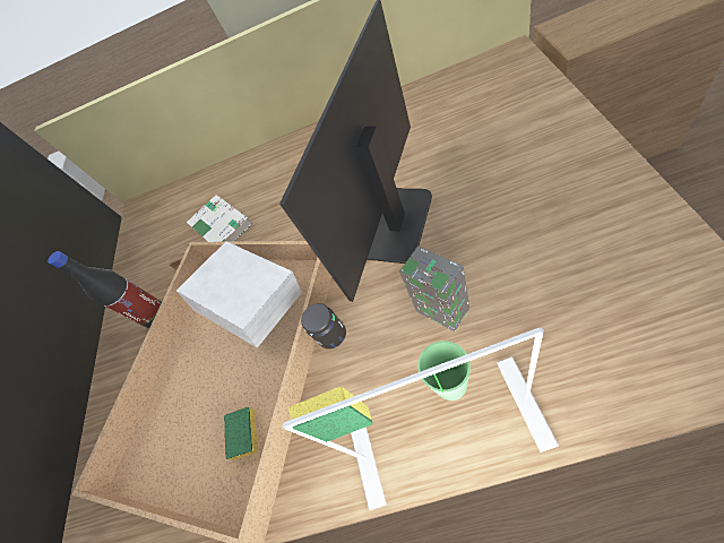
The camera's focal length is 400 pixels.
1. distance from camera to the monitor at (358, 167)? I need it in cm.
76.4
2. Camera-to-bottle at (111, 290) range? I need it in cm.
89.3
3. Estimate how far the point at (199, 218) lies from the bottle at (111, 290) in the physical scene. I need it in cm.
35.2
